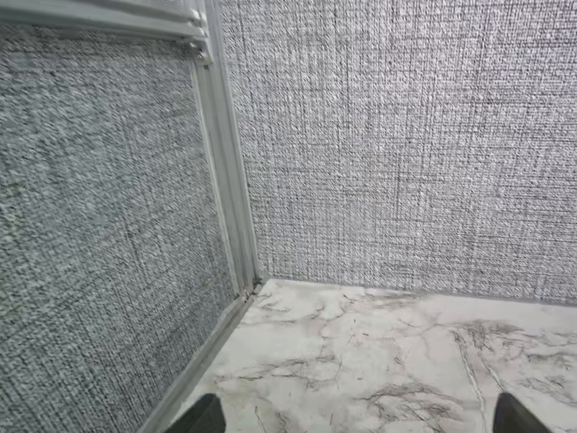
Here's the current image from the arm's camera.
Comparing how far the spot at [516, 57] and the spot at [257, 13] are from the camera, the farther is the spot at [257, 13].
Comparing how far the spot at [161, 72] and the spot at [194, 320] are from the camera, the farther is the spot at [194, 320].
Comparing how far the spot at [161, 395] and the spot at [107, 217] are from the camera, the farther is the spot at [161, 395].
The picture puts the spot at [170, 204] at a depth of 47.6 centimeters.
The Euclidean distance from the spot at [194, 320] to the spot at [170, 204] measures 17.9 centimeters.
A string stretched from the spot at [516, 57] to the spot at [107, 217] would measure 53.7 centimeters.
